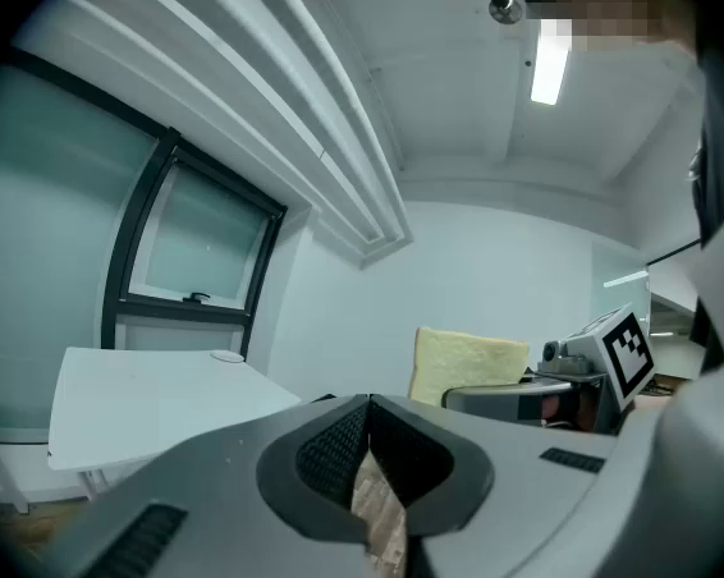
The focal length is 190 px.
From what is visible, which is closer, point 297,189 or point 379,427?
point 379,427

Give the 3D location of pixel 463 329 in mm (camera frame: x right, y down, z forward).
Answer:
(927, 363, 1612)

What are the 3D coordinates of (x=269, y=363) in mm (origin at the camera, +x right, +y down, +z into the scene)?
(-624, 499, 1172)

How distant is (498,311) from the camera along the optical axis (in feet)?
4.970

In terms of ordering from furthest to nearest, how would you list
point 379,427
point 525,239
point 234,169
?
point 525,239 > point 234,169 > point 379,427

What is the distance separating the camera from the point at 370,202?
1478mm

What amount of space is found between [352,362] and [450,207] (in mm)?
1974

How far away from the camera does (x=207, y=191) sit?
0.918m

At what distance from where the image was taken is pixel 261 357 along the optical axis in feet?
3.957

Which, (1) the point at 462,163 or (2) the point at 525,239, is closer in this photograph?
(2) the point at 525,239

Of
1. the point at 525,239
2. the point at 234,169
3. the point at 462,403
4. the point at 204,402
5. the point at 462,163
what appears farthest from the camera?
the point at 462,163

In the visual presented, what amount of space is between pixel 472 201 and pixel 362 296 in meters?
1.580

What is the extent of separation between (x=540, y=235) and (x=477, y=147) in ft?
4.204

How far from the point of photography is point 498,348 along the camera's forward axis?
5.25 inches

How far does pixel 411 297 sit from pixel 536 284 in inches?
47.67

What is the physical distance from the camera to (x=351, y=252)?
194.8 cm

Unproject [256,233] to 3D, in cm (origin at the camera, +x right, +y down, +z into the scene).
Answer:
(-77.3, -41.3, 129.7)

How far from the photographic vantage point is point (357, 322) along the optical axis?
2.030 m

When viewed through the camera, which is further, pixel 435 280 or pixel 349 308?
pixel 349 308

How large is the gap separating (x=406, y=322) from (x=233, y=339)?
150.5 cm

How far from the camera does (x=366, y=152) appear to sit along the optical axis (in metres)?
0.951

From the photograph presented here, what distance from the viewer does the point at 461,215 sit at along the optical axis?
183.1cm

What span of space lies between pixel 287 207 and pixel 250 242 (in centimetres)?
38.8
